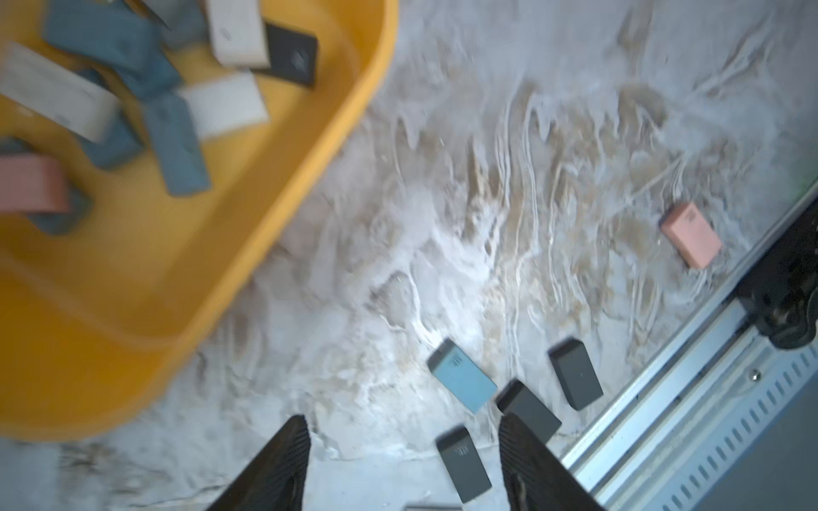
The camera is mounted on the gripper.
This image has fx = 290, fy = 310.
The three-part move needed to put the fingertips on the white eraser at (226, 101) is 99 mm left, 92 mm up and 118 mm forward.
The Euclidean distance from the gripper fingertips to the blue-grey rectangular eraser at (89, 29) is 224 mm.
